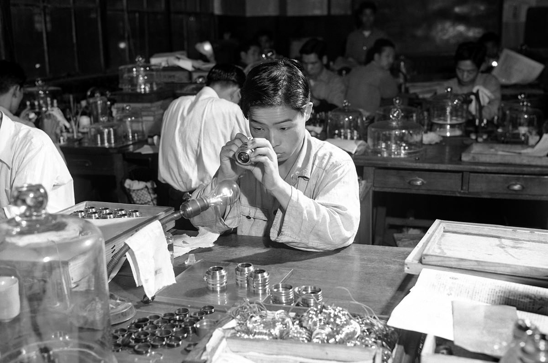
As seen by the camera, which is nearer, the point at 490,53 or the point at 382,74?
the point at 382,74

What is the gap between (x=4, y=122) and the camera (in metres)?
2.54

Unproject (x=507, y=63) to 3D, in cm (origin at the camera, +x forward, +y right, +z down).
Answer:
(744, 296, -150)

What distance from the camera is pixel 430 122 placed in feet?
16.9

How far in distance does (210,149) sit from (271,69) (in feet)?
6.09

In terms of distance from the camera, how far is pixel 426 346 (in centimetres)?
124

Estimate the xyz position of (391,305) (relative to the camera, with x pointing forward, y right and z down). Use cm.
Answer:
(162, 33, 34)

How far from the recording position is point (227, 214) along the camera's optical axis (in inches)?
89.8

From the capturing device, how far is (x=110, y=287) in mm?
1790

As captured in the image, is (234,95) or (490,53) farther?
(490,53)

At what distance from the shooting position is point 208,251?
2096 millimetres

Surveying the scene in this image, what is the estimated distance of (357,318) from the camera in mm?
1447

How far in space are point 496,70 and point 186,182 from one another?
16.7 ft

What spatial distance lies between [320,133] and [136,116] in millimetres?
1651

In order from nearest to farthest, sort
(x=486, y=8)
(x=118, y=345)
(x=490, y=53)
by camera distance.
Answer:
(x=118, y=345)
(x=490, y=53)
(x=486, y=8)

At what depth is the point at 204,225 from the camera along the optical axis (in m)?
2.28

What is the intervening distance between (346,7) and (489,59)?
3931 mm

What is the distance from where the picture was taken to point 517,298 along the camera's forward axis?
150 centimetres

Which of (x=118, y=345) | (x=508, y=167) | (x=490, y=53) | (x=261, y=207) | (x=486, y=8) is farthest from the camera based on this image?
(x=486, y=8)

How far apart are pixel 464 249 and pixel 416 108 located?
3.67m

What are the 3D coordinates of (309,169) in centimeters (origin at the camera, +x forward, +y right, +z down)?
(222, 13, -5)

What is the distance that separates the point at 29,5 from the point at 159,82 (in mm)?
1400
